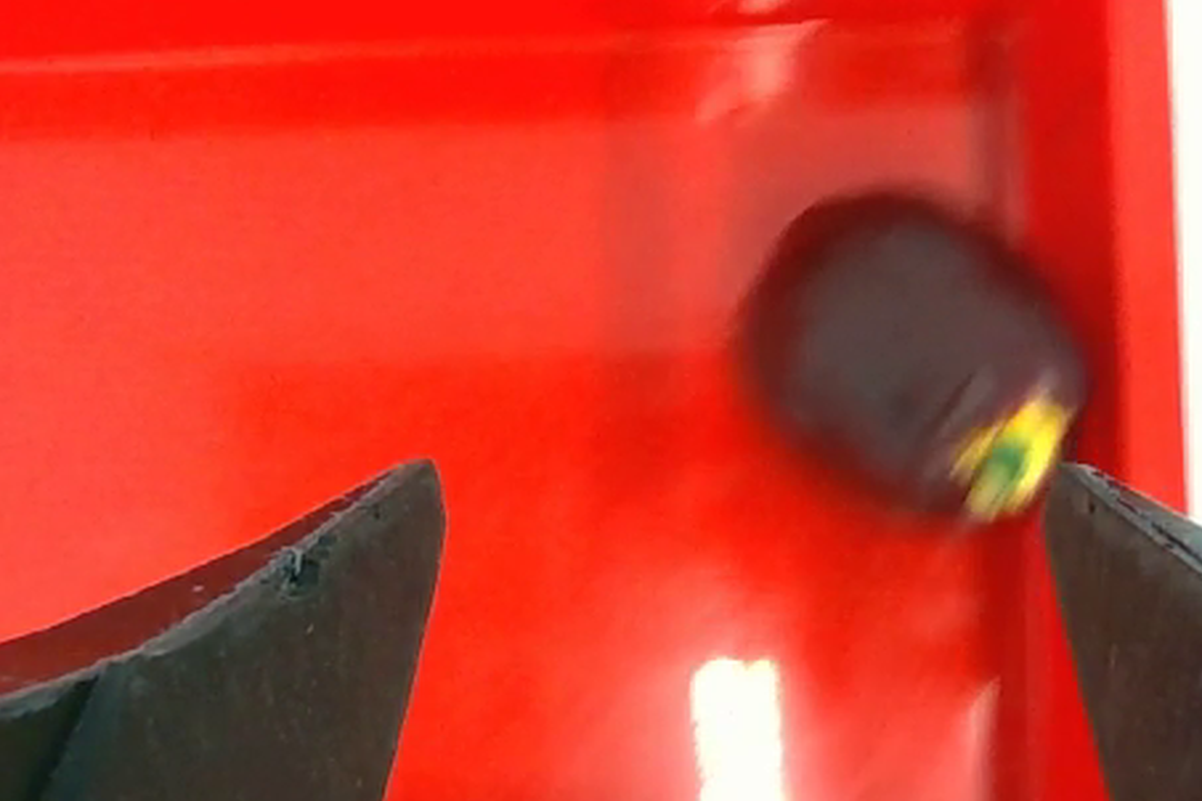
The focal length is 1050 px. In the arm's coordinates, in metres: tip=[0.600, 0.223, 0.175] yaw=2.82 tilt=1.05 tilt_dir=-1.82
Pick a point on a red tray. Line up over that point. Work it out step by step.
Red tray: pixel (290, 258)
Where the gripper would land: (814, 501)
Error right in the image ≈ -0.156 m
Error up in the image ≈ 0.075 m
Image right, in the arm's axes = (cos(yaw), sin(yaw)) = (cos(2.82), sin(2.82)) = (-0.949, 0.316)
Image up, in the arm's axes = (-sin(yaw), cos(yaw)) = (-0.316, -0.949)
Move = error right × image right + error up × image up = -0.156 × (-0.949, 0.316) + 0.075 × (-0.316, -0.949) = (0.124, -0.120) m
Target = tip + move = (0.600, 0.223) + (0.124, -0.120) = (0.724, 0.103) m
Length of the move = √(0.124² + (-0.120)²) = 0.173 m
Lined up to begin with (within 0.02 m)? 0.173 ≥ 0.02, so no
